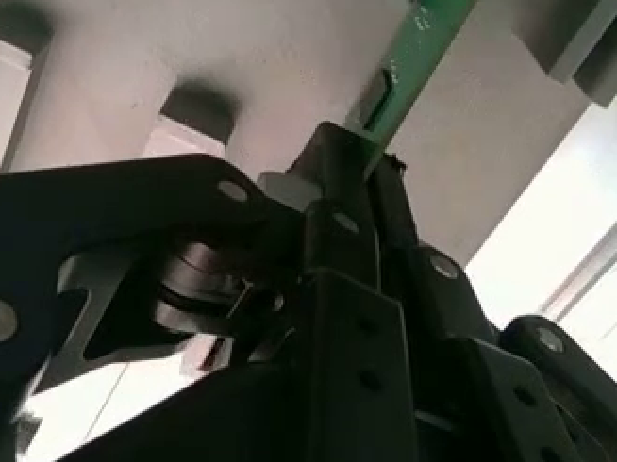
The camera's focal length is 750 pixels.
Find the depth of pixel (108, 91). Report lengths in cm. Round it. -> 18
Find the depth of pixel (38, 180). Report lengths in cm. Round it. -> 10
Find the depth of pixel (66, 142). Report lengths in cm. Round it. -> 19
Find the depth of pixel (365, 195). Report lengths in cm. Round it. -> 14
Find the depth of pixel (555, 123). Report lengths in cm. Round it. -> 18
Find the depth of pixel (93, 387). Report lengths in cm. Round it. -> 24
